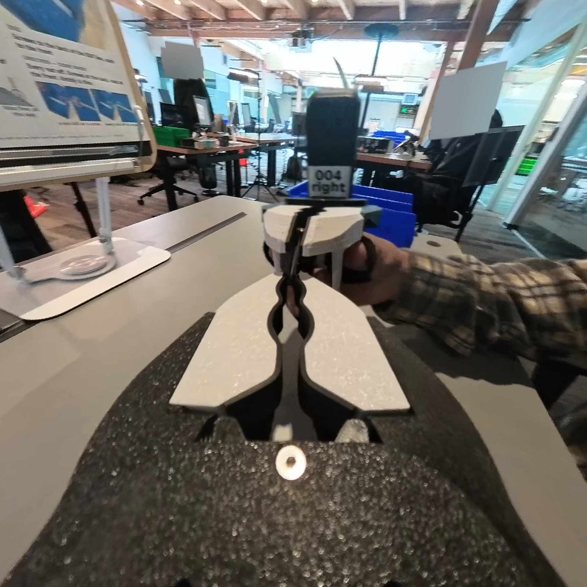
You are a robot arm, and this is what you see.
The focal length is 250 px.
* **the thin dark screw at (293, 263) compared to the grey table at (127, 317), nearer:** thin dark screw
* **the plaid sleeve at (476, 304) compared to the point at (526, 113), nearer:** plaid sleeve at (476, 304)
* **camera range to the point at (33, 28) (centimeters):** 27.1
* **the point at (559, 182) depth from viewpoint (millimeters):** 2909
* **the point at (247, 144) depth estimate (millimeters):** 2838
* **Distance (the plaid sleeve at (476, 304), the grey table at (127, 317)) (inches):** 17.0
